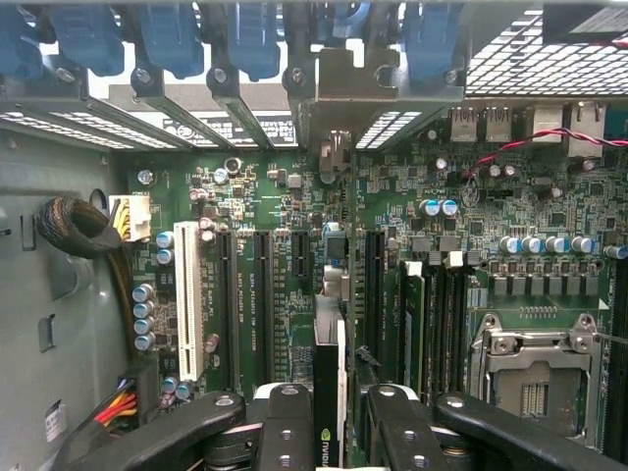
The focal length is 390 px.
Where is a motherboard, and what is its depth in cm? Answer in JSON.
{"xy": [472, 285], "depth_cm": 21.8}
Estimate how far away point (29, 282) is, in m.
0.15
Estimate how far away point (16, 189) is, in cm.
14.2
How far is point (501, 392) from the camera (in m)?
0.22
